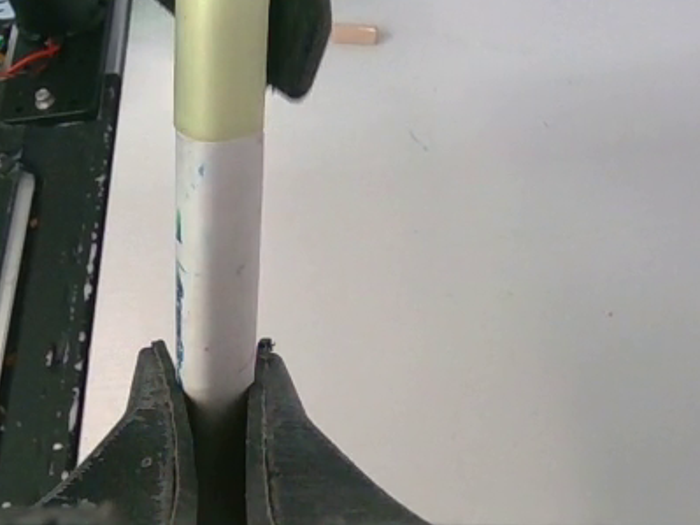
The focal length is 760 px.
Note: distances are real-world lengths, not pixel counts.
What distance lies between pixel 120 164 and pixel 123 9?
150 mm

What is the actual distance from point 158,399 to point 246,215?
0.099 feet

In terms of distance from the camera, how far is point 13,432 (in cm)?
38.4

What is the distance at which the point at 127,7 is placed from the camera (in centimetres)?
55.6

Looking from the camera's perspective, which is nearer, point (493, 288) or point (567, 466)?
point (567, 466)

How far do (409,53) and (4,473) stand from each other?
0.358 m

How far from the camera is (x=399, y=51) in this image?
1.682 ft

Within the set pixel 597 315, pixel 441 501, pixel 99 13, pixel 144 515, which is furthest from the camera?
pixel 99 13

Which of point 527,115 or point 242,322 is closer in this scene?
point 242,322

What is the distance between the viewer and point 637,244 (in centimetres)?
42.8

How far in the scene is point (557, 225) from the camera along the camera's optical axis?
0.436 metres

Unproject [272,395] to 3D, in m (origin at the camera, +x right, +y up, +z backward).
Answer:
(-0.012, -0.020, -0.115)

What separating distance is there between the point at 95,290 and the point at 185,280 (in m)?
0.349

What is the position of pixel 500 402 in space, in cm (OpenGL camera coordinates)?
(7.2, -6.9, -38.4)

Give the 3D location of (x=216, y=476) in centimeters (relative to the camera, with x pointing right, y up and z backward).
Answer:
(-1.6, -2.5, -8.6)

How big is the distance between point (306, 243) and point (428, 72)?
14.7 cm

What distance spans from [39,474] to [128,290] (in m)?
0.115

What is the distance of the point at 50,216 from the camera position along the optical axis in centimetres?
46.0

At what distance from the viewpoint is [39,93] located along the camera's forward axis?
19.50 inches

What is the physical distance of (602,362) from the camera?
15.49 inches

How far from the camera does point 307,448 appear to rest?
0.314 feet

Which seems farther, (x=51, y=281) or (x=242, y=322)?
(x=51, y=281)

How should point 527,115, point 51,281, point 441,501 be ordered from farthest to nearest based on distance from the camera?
point 527,115 → point 51,281 → point 441,501
